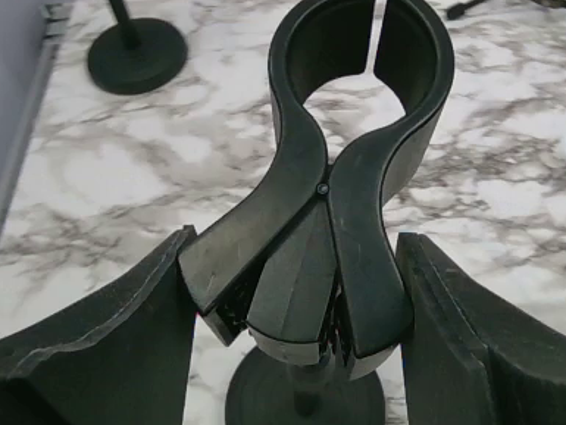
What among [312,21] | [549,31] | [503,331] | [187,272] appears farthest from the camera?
[549,31]

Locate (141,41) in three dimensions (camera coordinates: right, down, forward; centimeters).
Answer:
(-15.2, -18.5, 62.7)

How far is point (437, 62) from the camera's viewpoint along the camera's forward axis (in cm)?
14.2

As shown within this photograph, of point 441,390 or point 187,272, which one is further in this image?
point 187,272

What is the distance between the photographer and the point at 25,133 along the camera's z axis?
624mm

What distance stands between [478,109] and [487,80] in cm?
4.3

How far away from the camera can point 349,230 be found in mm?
125

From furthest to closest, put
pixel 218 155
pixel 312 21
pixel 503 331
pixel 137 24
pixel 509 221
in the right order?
1. pixel 137 24
2. pixel 218 155
3. pixel 509 221
4. pixel 312 21
5. pixel 503 331

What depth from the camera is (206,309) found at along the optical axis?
0.123 meters

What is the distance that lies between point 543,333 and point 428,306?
22mm

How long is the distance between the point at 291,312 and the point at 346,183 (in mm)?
31

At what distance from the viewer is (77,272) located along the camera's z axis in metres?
0.502

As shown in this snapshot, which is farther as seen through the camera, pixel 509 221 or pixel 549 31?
pixel 549 31

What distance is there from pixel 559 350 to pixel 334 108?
511mm

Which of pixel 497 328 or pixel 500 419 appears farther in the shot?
pixel 497 328

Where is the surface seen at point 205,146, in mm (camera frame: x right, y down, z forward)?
(-74, -64, 561)

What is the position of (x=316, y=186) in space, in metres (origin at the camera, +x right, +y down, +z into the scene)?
(0.008, -0.006, 0.130)

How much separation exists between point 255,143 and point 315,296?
0.443 meters

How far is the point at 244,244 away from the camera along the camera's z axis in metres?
0.126

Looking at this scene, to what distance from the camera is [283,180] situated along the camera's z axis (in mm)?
132

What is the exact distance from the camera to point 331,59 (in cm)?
16.7

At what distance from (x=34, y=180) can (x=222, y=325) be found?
1.601 feet

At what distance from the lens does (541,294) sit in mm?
439
